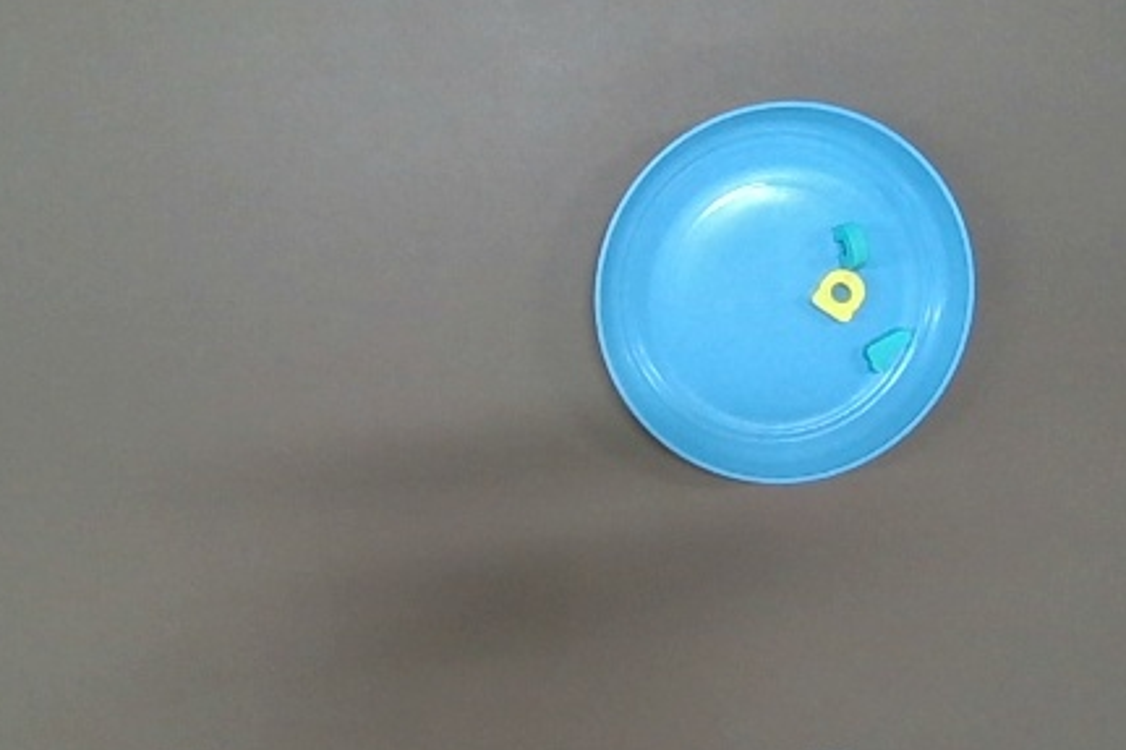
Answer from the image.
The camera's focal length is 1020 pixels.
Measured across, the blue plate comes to 19.6 centimeters.
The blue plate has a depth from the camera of 54.8 centimeters.
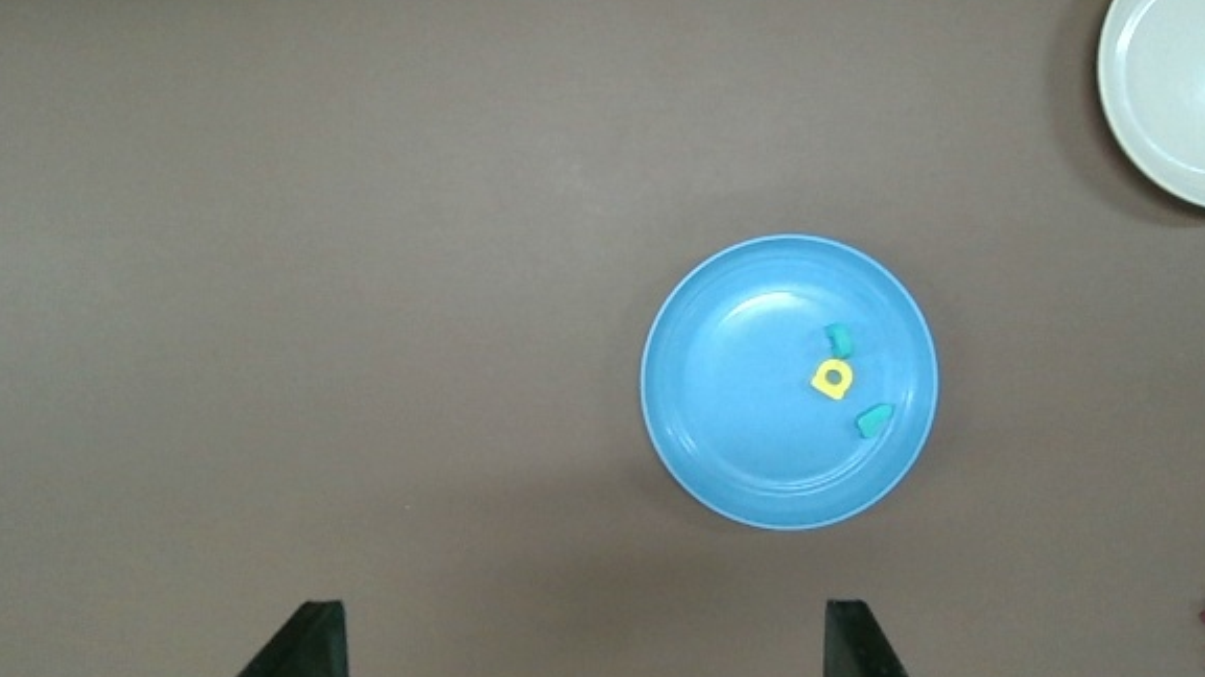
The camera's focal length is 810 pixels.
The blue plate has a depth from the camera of 55.6 centimeters.
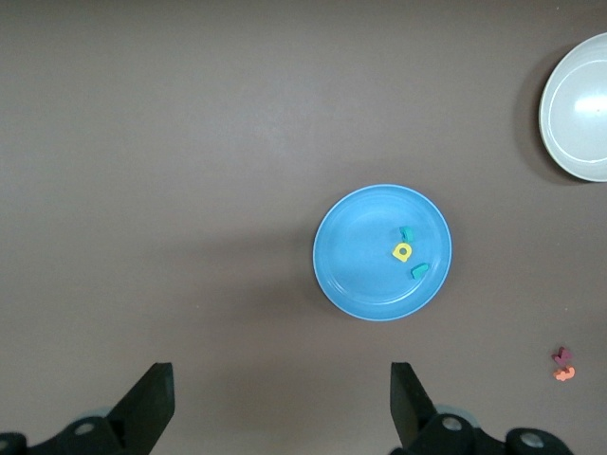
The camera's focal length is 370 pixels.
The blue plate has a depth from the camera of 54.0 centimeters.
